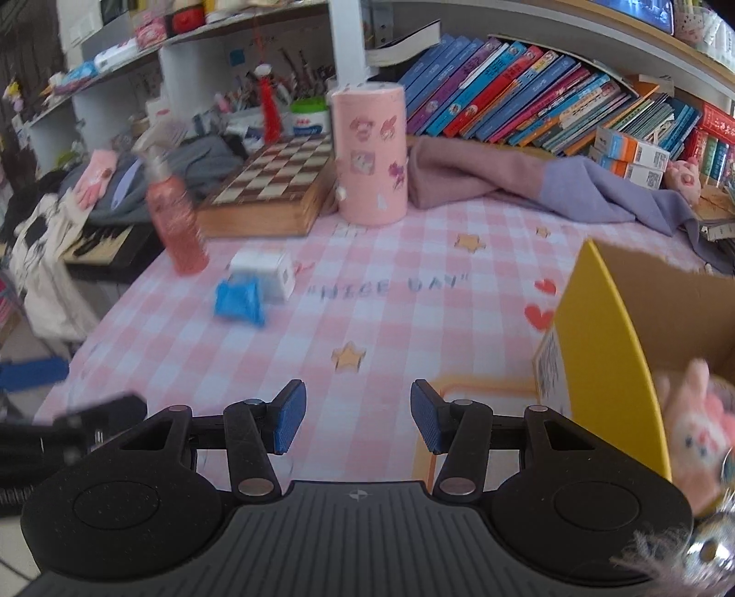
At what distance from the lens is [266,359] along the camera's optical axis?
26.9 centimetres

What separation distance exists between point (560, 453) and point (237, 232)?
40.3cm

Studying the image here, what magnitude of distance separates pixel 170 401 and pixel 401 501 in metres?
0.251

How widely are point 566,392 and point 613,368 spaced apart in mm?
55

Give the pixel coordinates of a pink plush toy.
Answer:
[703,413]

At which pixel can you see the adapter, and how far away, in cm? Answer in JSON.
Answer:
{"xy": [264, 271], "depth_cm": 29.0}

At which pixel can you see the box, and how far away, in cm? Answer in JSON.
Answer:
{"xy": [607, 331], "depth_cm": 13.5}

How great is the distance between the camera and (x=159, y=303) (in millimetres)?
328

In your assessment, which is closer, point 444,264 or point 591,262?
point 591,262

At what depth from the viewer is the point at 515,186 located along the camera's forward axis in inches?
15.94

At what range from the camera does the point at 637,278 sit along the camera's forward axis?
16.9 centimetres

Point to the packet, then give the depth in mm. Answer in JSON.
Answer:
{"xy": [240, 303], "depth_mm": 287}

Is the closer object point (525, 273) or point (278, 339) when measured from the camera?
point (278, 339)

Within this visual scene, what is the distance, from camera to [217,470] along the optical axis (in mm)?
200

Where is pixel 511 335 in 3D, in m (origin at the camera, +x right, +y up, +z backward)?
(0.131, -0.025, -0.267)

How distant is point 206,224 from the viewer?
1.290 ft

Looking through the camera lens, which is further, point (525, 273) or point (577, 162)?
point (577, 162)

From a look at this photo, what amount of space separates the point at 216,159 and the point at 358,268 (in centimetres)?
32.3

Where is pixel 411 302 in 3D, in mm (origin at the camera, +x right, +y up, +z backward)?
(49, 3, -304)

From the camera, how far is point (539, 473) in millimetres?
56

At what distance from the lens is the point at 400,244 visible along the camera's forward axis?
0.369 metres
